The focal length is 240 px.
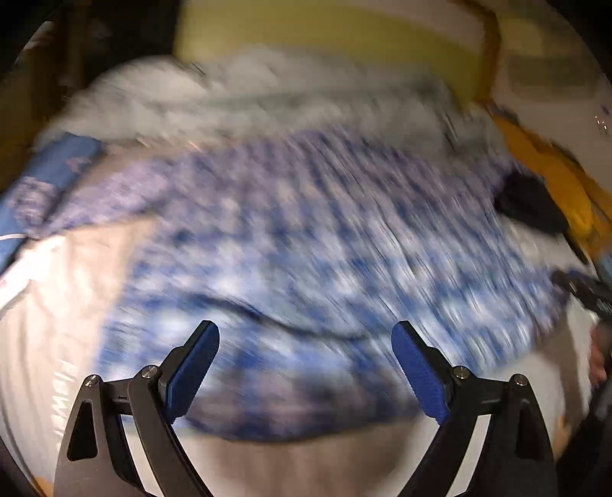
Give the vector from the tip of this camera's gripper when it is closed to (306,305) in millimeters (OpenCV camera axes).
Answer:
(1, 9, 84)

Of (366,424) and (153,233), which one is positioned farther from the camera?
(153,233)

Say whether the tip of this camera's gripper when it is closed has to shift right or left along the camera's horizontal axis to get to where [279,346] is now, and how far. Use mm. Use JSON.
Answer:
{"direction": "left", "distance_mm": 21}

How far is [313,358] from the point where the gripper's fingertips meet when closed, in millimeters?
66

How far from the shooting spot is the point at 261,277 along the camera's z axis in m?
0.23

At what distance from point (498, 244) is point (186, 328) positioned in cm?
44.8

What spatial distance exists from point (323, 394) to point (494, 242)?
1.174 feet

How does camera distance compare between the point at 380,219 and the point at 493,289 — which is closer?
the point at 493,289

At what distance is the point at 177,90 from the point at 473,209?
76.0 cm

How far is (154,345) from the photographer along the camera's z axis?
15.5cm

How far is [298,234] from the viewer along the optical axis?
286 millimetres

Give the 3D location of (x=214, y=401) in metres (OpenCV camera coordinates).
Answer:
(-0.065, 0.102, 0.135)

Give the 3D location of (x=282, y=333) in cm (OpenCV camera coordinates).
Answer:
(-2.0, 6.3, 18.9)

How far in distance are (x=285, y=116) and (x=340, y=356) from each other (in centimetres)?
59.2

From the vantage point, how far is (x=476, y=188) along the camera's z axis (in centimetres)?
38.1

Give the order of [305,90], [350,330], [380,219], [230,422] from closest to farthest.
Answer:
[230,422] < [350,330] < [380,219] < [305,90]

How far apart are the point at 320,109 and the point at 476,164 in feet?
1.41

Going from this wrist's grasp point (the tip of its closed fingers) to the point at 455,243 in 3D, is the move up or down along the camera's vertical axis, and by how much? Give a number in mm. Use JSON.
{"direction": "up", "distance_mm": 55}

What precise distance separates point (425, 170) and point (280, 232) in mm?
392

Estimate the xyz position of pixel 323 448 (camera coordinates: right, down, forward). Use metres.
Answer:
(0.012, 0.131, 0.123)

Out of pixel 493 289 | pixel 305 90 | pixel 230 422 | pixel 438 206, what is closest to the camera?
pixel 230 422

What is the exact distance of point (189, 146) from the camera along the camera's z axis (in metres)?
0.48

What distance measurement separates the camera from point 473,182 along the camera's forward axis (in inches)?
15.37

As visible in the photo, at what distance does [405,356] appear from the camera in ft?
0.31

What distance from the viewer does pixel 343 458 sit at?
0.385ft

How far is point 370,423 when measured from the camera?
13.6cm
